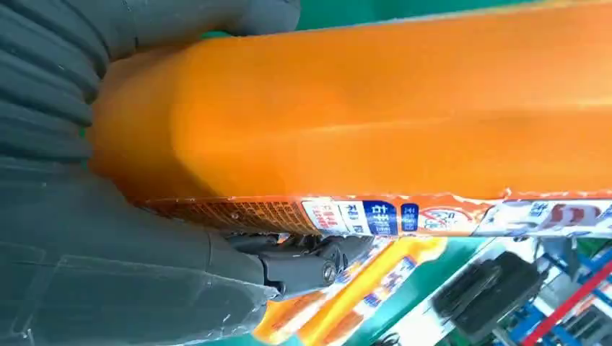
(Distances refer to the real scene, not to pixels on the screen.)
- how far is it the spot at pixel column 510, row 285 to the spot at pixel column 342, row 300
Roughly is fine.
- roughly 61 cm
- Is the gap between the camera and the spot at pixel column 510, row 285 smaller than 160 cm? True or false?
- true
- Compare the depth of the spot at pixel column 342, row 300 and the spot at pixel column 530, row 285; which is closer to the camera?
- the spot at pixel column 342, row 300
